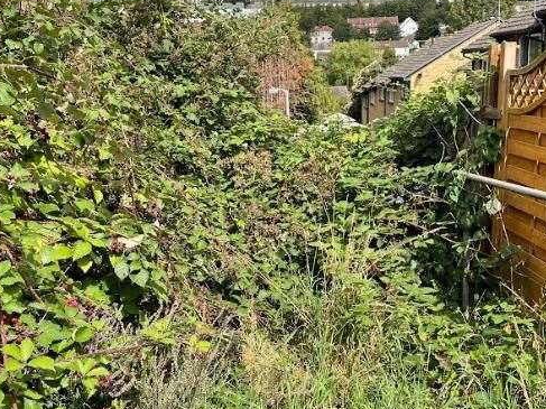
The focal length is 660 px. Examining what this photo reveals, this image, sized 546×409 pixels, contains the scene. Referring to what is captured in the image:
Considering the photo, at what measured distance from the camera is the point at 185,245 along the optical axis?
12.0ft

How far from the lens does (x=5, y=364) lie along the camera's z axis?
68.0 inches

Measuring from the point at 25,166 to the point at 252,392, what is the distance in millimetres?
1302

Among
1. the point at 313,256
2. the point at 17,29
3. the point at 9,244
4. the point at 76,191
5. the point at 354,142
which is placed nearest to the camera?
the point at 9,244

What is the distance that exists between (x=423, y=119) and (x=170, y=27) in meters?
2.27

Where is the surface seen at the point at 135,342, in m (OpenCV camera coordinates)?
(-0.45, 0.45, 2.16)

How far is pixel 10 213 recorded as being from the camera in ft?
6.91

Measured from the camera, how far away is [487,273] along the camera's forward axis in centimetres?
464

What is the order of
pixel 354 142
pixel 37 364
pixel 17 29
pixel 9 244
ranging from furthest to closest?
1. pixel 354 142
2. pixel 17 29
3. pixel 9 244
4. pixel 37 364

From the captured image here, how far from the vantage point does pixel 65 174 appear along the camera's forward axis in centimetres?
263

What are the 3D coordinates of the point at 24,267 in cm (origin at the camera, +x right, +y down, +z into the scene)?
(-76, 19, 201)

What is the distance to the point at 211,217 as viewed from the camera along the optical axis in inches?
167

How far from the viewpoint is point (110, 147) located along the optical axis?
3.03 meters

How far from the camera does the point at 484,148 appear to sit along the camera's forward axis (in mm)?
4891

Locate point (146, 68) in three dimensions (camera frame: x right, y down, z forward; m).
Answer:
(-1.03, -1.10, 5.39)

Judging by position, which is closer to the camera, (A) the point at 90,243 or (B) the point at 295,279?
(A) the point at 90,243

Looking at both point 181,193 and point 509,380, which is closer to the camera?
point 509,380

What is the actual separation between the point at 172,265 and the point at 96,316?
66 cm

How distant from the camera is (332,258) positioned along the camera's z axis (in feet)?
13.0

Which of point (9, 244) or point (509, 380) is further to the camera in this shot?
point (509, 380)

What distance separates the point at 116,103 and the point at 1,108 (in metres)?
1.61

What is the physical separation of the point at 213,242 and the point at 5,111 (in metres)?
1.92

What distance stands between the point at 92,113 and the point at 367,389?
5.90 ft
